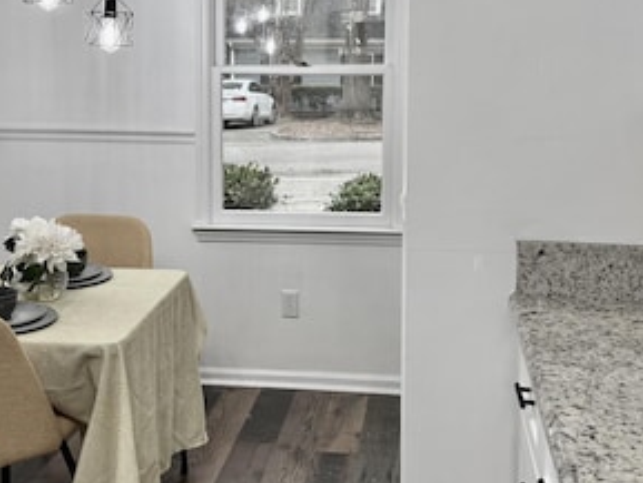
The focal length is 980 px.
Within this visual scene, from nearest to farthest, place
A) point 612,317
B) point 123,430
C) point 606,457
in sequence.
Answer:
point 606,457 < point 612,317 < point 123,430

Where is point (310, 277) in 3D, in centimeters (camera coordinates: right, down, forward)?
(-5, 15, 424)

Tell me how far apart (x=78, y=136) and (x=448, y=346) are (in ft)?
8.18

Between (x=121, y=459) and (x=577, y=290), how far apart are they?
1.21 meters

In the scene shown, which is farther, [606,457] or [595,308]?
[595,308]

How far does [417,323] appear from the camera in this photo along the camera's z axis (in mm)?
2275

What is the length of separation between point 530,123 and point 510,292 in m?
0.38

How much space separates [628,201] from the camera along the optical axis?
217 centimetres

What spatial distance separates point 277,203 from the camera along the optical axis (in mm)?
4301

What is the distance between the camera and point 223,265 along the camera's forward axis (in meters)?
4.28

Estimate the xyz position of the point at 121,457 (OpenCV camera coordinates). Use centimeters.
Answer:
(-51, 54, 255)

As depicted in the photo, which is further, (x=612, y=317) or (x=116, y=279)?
(x=116, y=279)

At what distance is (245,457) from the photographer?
3.61 metres

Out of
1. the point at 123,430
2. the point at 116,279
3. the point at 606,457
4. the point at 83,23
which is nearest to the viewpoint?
the point at 606,457

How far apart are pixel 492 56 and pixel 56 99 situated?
2.62 metres

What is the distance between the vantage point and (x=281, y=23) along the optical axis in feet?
13.6

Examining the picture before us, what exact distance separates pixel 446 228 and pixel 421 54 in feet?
1.29

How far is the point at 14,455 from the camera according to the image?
2.57 m

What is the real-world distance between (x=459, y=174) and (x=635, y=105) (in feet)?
1.33

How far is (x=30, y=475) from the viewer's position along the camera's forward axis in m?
3.43

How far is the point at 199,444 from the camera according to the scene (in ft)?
11.2

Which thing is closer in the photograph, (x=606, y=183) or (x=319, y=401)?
(x=606, y=183)

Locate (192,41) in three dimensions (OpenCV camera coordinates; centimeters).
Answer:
(-55, -85, 410)
